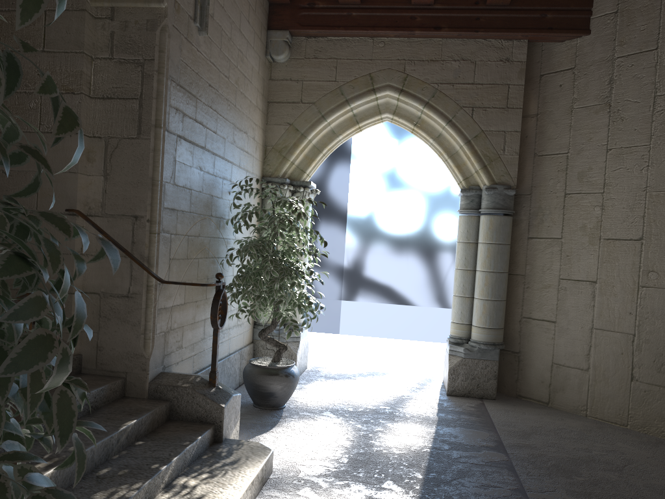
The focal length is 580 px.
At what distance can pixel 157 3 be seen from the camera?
2875 mm

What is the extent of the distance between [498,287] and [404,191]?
2.28 meters

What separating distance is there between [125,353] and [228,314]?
130cm

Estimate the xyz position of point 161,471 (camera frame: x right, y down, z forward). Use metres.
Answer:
(-0.69, 0.79, 2.33)

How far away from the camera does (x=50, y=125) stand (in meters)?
2.94

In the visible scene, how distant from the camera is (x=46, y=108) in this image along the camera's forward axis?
2937 millimetres

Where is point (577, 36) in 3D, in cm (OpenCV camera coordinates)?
(191, -188, 450)

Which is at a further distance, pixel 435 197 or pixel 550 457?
pixel 435 197

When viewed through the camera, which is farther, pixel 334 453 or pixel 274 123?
pixel 274 123

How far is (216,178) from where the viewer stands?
12.5 ft

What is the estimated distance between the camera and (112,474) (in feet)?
7.39

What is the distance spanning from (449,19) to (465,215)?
61.9 inches

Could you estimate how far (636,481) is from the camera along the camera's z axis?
3124 mm

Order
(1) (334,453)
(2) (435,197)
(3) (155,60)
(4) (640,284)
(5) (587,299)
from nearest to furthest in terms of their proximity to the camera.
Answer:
1. (3) (155,60)
2. (1) (334,453)
3. (4) (640,284)
4. (5) (587,299)
5. (2) (435,197)

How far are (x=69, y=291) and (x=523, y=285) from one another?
3523 mm

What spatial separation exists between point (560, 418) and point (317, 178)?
12.6 ft

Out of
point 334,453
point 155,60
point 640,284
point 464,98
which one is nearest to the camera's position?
point 155,60

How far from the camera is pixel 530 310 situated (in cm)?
480

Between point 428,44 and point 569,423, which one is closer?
point 569,423

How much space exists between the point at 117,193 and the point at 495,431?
9.20 ft

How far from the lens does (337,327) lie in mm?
11120

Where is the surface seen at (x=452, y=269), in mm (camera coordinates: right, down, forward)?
(1386, -73, 6618)

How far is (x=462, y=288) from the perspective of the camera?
4.92 metres
